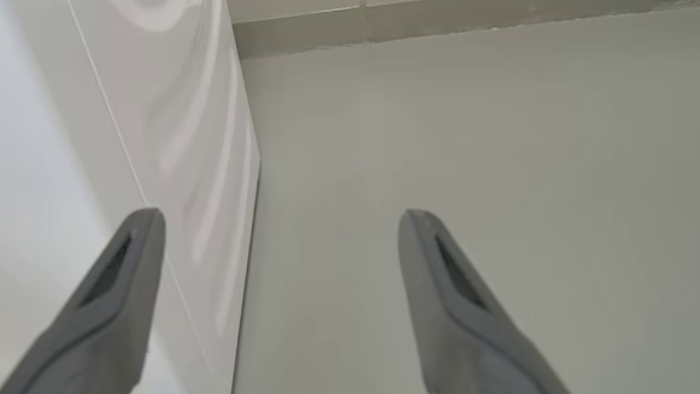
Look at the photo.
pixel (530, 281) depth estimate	24.9in.
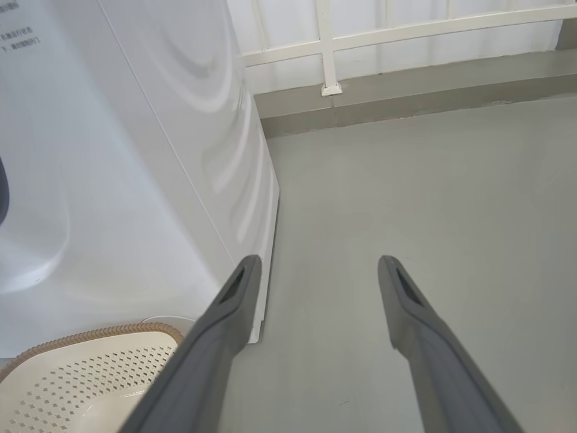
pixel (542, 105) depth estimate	33.8in.
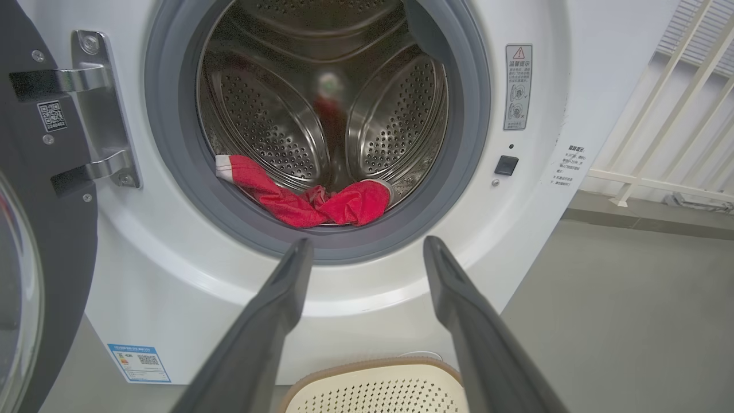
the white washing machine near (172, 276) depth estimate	12.7in.
